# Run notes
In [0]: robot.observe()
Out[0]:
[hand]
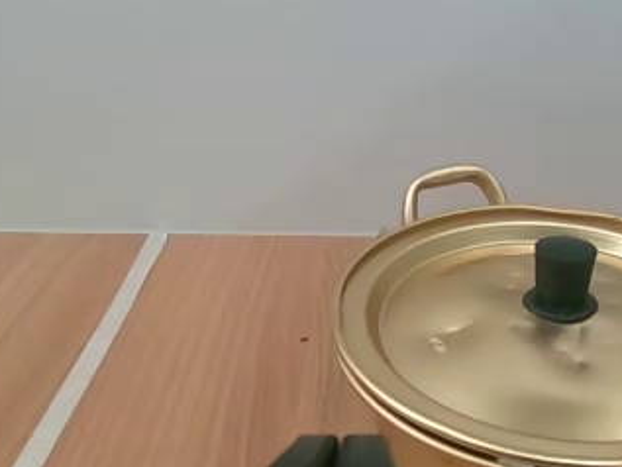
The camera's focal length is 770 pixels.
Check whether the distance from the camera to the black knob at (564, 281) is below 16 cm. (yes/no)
no

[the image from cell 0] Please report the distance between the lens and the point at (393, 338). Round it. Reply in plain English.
Judging by eye, the point at (393, 338) is 28 cm from the camera.

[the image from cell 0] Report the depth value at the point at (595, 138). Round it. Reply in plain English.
The distance between the lens and the point at (595, 138) is 45 cm.

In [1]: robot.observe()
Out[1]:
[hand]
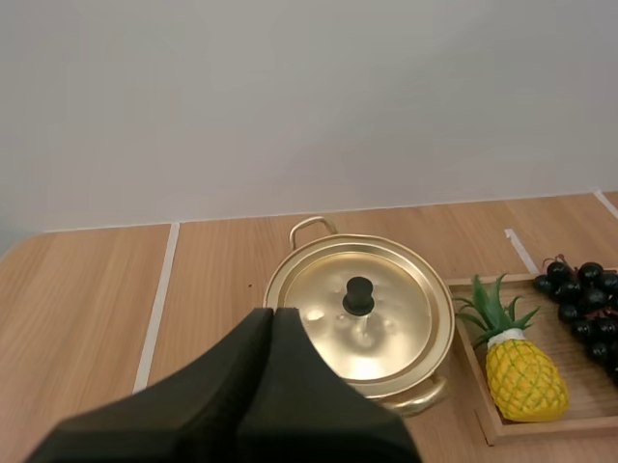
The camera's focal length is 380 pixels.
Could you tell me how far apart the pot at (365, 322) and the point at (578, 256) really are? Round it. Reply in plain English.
The distance of the pot at (365, 322) from the point at (578, 256) is about 33 cm.

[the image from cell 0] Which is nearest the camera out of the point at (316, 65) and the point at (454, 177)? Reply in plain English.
Of the point at (316, 65) and the point at (454, 177), the lower depth value goes to the point at (454, 177).

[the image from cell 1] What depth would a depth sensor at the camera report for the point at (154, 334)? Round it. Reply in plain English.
The estimated depth of the point at (154, 334) from the camera is 41 cm.

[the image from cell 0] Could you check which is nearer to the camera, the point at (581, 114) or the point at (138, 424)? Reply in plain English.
Looking at the point at (581, 114) and the point at (138, 424), what sits nearer the lens is the point at (138, 424).

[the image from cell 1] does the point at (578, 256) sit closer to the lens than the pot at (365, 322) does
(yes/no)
no

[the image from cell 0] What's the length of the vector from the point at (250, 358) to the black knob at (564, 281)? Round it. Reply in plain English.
The segment joining the point at (250, 358) and the black knob at (564, 281) has a length of 18 cm.

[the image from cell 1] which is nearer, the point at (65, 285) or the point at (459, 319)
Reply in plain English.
Depth-wise, of the point at (65, 285) and the point at (459, 319), the nearer is the point at (459, 319).

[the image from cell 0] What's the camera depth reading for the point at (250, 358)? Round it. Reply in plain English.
The point at (250, 358) appears at a camera distance of 39 cm.

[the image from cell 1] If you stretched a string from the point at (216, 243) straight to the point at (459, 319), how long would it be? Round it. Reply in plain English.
The segment joining the point at (216, 243) and the point at (459, 319) has a length of 31 cm.

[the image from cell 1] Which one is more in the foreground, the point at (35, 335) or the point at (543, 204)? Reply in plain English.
Between the point at (35, 335) and the point at (543, 204), the one closer to the camera is the point at (35, 335).

